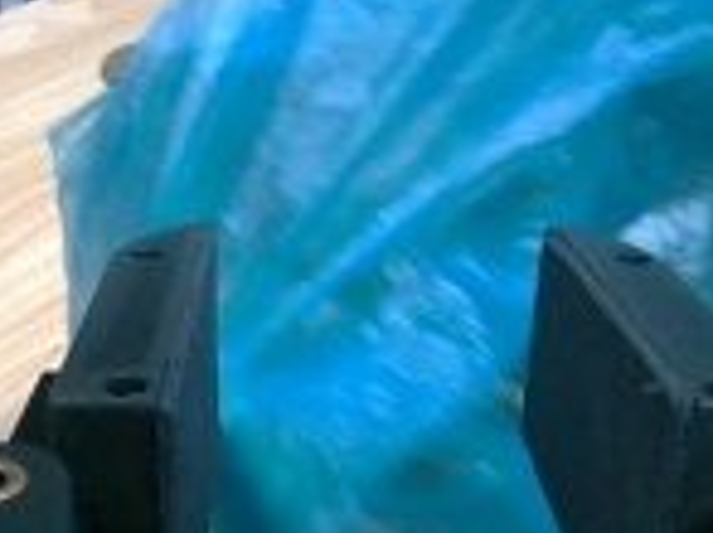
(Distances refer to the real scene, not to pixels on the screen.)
Point (632,506) is how far from point (55,530)? Roughly is fine.
Best guess: 4 cm.

What is the depth value of point (550,409)? Roughly is fine.
10 cm.

Say the depth of point (152,482). Roughly is fine.
The camera is 7 cm from point (152,482).

depth of point (94,385)
Roughly is fine.
8 cm from the camera.

What distance is there between point (94,385) and point (618,419)? Roughly is fine.
That's roughly 4 cm.

Note to self: check how much farther point (618,419) is from the camera than point (55,530). Roughly is fine.
2 cm.

Find the depth of point (632,506). Roughly is fine.
I'd estimate 8 cm.

how far away is point (152,482) from point (16,520)
Roughly is fine.
1 cm or so.

